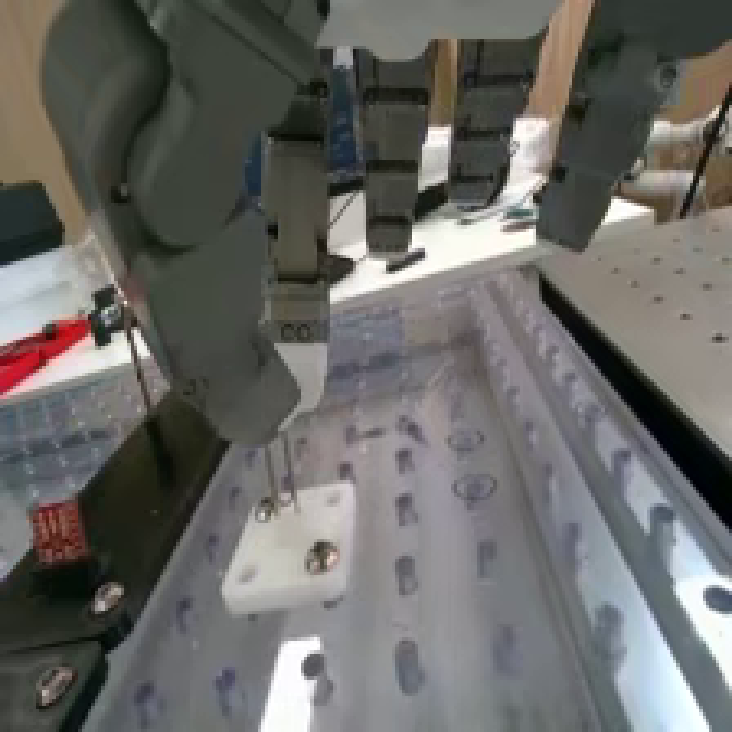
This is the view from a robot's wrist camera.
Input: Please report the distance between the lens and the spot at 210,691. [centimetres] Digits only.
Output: 12.0
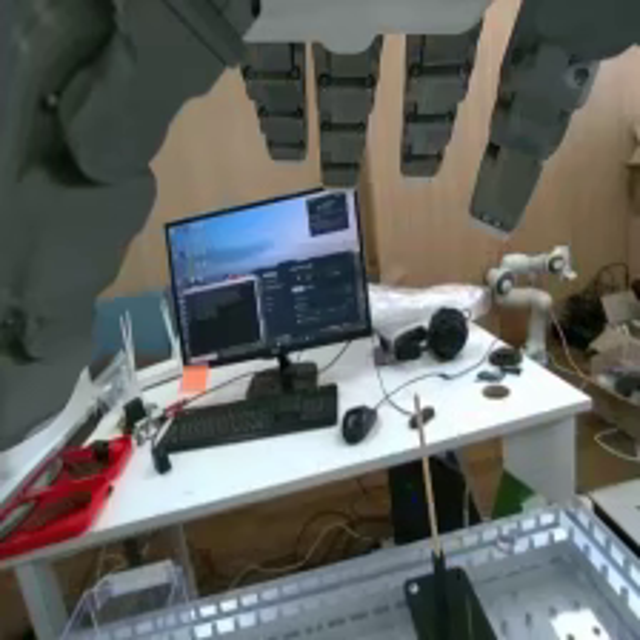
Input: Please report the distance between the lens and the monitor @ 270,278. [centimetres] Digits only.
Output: 108.3
